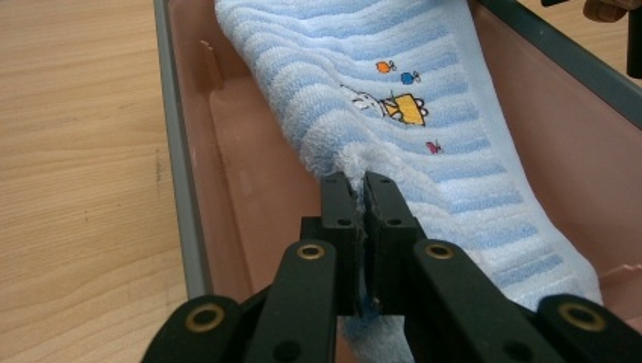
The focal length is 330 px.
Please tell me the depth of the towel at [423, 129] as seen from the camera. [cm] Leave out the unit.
18.9
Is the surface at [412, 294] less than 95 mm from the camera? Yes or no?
yes
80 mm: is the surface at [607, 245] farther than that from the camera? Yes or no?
yes
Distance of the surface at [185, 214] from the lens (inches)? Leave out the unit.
3.9
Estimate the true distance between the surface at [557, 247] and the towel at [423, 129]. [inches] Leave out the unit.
3.6
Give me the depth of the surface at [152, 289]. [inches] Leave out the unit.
6.9
